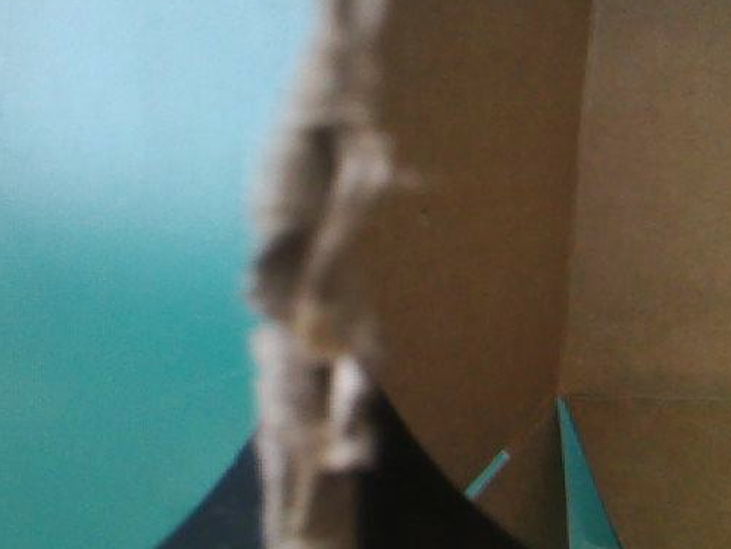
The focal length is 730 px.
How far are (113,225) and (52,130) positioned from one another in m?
0.09

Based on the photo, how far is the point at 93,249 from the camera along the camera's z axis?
49.1cm

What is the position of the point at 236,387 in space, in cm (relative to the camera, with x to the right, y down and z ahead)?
(-7.9, 6.9, 44.6)

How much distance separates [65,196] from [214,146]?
0.14 metres

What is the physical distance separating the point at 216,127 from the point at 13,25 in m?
0.20

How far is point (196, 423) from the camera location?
461 millimetres

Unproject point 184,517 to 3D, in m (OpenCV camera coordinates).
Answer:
(-0.115, 0.154, 0.469)

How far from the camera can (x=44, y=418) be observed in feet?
1.72

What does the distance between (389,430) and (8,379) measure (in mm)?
522

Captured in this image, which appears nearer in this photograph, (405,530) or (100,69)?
(405,530)

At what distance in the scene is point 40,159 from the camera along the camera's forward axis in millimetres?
509

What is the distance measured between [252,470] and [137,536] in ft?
1.48

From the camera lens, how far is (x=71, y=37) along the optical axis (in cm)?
48.9

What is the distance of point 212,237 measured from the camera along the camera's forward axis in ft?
1.46

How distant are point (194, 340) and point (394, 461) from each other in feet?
1.26

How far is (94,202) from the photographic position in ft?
1.60

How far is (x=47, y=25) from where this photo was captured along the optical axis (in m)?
0.50

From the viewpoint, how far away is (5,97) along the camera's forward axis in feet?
1.71

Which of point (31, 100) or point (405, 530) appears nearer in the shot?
point (405, 530)

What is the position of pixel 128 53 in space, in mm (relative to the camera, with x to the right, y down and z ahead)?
(-156, -146, 466)

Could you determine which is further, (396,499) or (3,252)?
(3,252)
